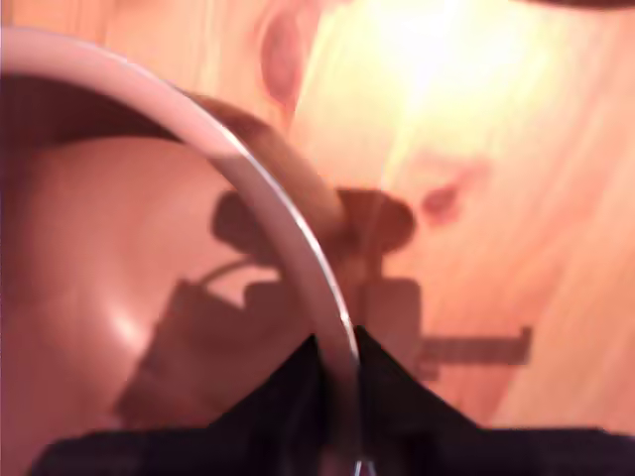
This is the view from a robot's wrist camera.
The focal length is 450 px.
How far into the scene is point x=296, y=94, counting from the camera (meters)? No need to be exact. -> 0.21 meters, roughly.
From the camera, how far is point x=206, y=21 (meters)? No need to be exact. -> The depth is 0.21 meters.
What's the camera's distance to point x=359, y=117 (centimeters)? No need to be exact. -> Estimated at 21 centimeters.
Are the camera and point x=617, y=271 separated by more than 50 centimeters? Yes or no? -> no
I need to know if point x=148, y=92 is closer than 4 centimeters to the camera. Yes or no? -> no
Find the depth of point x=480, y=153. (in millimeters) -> 208 millimeters.
